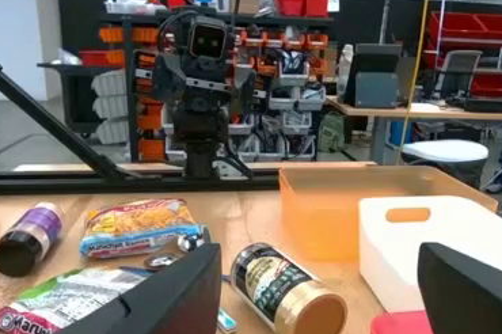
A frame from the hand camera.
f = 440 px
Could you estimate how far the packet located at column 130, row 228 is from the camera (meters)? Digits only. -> 0.510
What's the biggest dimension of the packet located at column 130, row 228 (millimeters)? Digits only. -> 123
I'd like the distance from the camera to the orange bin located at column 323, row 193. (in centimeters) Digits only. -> 68.8
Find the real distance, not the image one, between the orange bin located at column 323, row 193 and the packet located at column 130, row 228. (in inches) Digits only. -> 11.9
